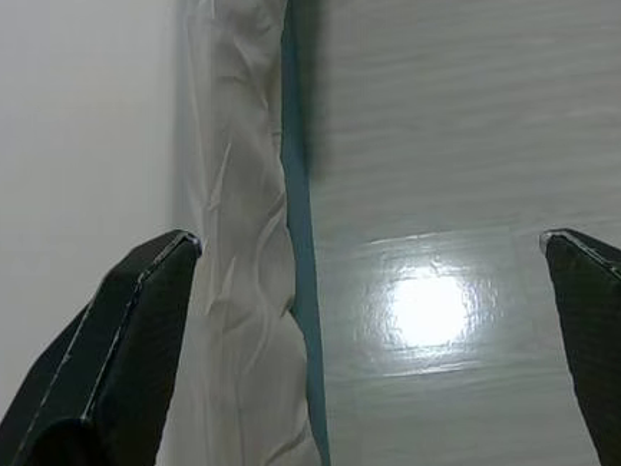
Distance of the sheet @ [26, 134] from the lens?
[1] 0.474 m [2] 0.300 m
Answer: 1
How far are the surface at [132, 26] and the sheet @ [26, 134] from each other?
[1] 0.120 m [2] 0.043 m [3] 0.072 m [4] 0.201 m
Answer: 1
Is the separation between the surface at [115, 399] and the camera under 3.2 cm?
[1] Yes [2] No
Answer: 2
